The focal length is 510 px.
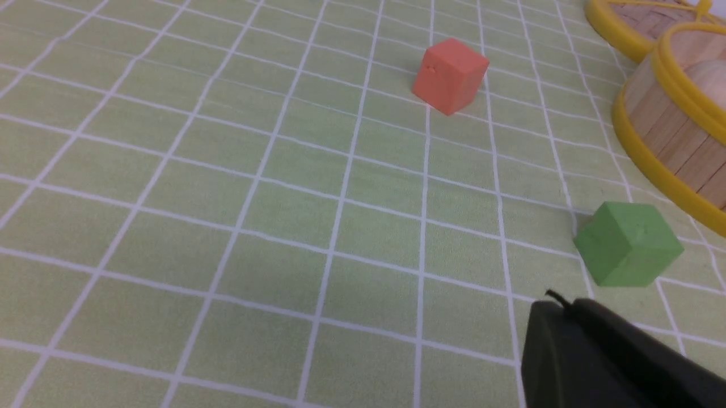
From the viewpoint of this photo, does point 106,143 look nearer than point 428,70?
Yes

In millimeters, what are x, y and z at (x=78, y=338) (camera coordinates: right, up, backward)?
(-108, -48, -194)

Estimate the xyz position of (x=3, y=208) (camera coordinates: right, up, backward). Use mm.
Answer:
(-159, 1, -224)

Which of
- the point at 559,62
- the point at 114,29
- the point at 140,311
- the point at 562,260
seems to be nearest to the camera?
the point at 140,311

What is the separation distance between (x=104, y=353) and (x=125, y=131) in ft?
0.43

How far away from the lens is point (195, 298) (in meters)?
0.22

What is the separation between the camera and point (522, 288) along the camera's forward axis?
0.27 m

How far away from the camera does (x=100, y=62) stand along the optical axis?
1.026 ft

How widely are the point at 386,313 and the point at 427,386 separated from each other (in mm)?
37

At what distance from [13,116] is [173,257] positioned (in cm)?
12.3

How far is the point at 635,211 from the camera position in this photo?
287 millimetres

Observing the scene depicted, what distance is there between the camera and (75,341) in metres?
0.19

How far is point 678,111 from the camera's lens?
35.1 cm

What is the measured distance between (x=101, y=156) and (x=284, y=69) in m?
0.14

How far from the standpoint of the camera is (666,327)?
10.98 inches

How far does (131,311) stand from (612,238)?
0.24m

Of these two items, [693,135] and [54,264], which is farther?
[693,135]

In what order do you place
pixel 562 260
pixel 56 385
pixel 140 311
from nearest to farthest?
pixel 56 385, pixel 140 311, pixel 562 260

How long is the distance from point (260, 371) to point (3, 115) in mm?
192

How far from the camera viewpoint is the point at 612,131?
0.42 meters

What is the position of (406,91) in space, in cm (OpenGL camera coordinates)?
(3.0, 8.8, -38.0)

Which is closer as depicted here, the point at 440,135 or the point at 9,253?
the point at 9,253

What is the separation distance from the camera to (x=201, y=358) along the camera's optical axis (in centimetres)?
20.0
